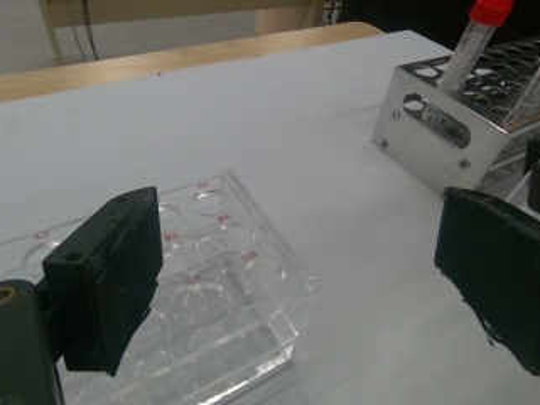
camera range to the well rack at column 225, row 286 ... 14.3 centimeters
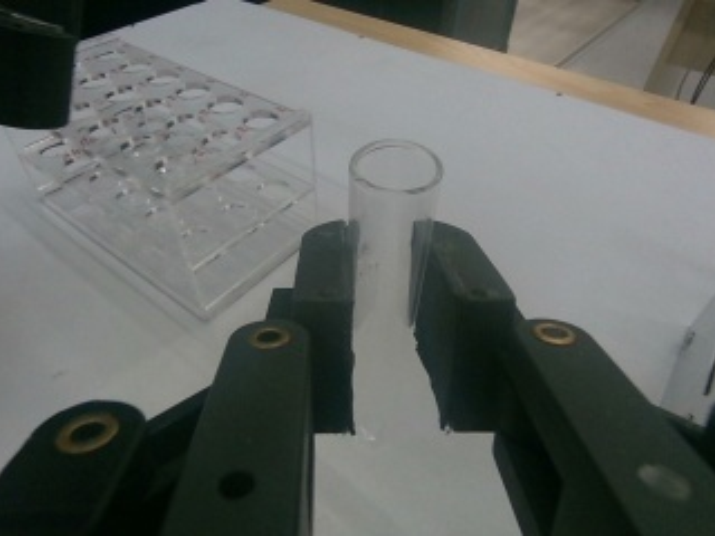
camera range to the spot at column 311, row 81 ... 40.1 centimeters
